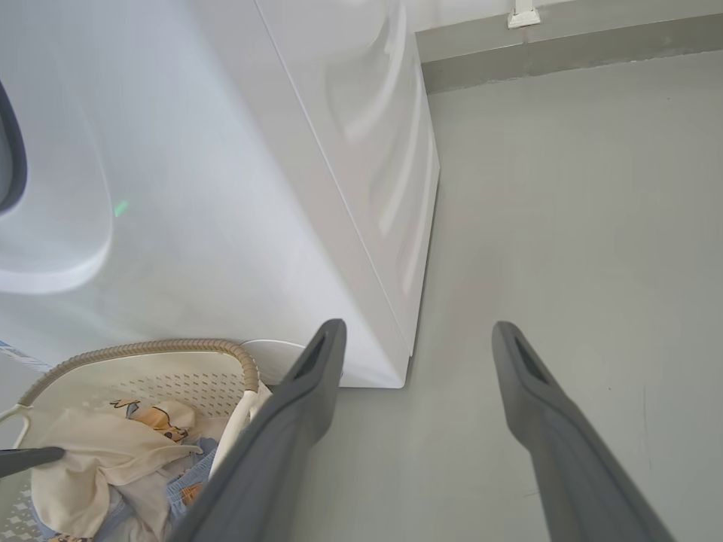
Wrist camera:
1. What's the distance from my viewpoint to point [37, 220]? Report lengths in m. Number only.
0.305
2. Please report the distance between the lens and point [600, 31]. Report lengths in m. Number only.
0.657
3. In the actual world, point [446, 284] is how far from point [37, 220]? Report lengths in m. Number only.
0.399
